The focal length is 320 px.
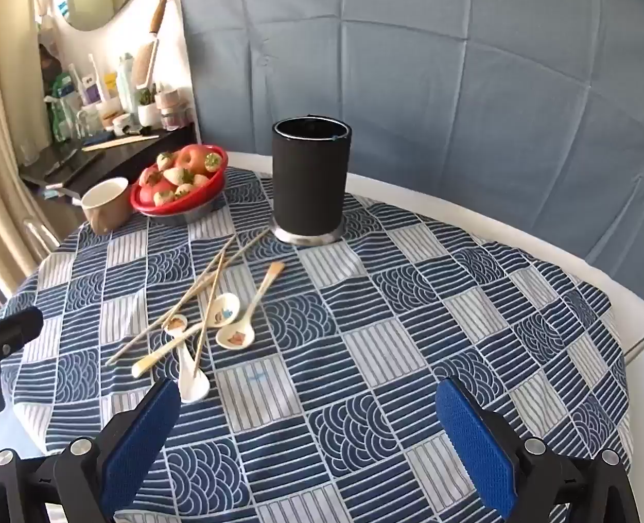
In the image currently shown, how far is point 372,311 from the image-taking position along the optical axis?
0.381 meters

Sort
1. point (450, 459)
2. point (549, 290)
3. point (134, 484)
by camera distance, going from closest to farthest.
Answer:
point (134, 484) < point (450, 459) < point (549, 290)

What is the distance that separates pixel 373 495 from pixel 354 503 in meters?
0.018

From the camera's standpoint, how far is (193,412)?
273mm

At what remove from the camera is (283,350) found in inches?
13.24

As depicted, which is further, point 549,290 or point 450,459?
point 549,290

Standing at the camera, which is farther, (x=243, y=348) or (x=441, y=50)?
(x=441, y=50)

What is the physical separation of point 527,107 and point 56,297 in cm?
80.3

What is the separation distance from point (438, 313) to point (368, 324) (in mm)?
96

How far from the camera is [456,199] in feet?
1.821

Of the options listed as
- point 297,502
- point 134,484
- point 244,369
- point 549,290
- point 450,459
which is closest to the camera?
point 134,484

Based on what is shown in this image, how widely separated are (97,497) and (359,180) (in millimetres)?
624

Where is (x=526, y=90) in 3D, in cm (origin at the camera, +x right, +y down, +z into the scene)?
(32.2, -27.6, 36.8)

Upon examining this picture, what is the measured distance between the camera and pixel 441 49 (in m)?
0.393

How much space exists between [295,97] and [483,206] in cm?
41.2

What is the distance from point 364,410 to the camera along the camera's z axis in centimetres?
28.8

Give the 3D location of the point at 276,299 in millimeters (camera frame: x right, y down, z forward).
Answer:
(-57, 47, 389)

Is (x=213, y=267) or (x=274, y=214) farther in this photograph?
(x=274, y=214)

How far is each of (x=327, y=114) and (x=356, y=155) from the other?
9.8cm

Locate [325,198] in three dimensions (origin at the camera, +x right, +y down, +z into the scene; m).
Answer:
(0.005, -0.085, 0.426)

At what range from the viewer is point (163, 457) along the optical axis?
0.766 ft

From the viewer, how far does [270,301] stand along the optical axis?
386 millimetres

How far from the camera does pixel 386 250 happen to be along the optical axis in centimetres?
46.7
